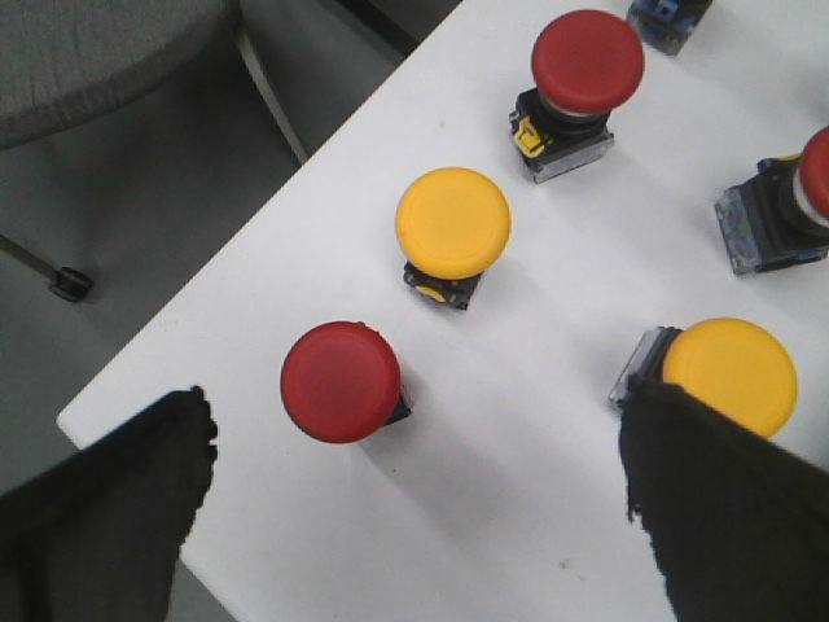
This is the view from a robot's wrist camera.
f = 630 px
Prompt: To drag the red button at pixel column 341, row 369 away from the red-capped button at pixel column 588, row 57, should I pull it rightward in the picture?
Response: no

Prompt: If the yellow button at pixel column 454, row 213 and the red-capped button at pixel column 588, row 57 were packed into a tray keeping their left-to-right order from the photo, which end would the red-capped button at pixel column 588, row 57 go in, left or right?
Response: right

